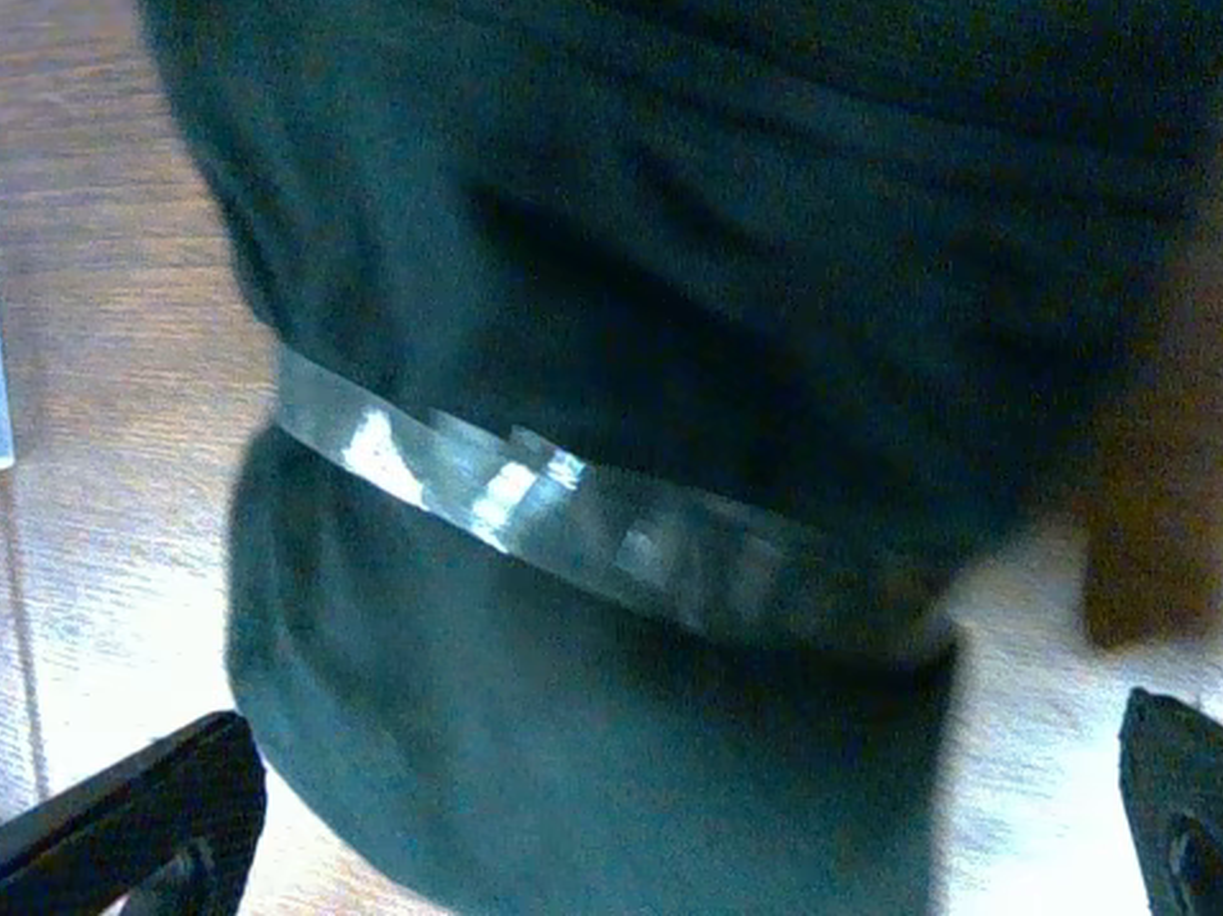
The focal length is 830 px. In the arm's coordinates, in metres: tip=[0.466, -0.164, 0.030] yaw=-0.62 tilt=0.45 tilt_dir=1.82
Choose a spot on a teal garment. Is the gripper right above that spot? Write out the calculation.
Teal garment: pixel (745, 239)
Where the gripper would land: (722, 665)
Error right in the picture ≈ 0.001 m
Error up in the picture ≈ 0.061 m
Picture right, in the arm's axes = (cos(yaw), sin(yaw)) = (cos(-0.62), sin(-0.62)) = (0.814, -0.581)
Picture up, in the arm's axes = (-sin(yaw), cos(yaw)) = (0.581, 0.814)
Move = error right × picture right + error up × picture up = 0.001 × (0.814, -0.581) + 0.061 × (0.581, 0.814) = (0.036, 0.049) m
New position = tip + move = (0.466, -0.164) + (0.036, 0.049) = (0.502, -0.115) m
Length of the move = √(0.036² + 0.049²) = 0.061 m
Lined up (within 0.02 m)? 0.061 ≥ 0.02, so no
